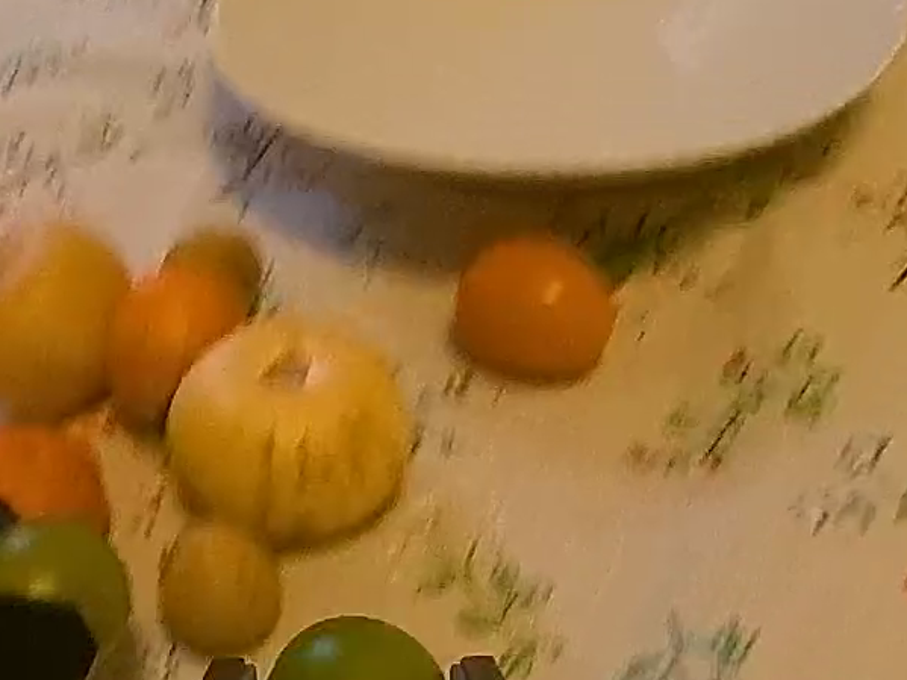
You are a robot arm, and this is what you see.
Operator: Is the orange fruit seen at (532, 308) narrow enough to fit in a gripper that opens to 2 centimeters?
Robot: no
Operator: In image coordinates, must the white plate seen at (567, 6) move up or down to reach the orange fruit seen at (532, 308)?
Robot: down
